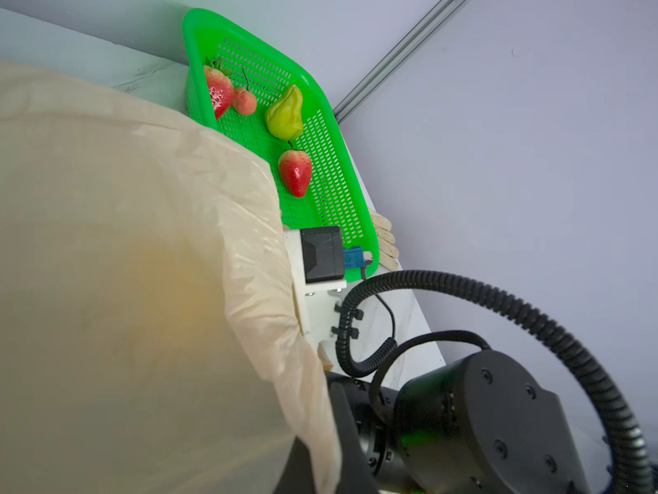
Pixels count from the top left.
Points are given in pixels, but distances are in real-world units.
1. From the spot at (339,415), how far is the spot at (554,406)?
~0.141 metres
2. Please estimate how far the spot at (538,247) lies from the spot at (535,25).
~0.406 metres
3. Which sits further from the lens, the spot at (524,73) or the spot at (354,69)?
The spot at (354,69)
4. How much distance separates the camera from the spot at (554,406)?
~0.149 metres
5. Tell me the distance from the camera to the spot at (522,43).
~0.543 metres
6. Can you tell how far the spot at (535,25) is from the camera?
~0.528 metres
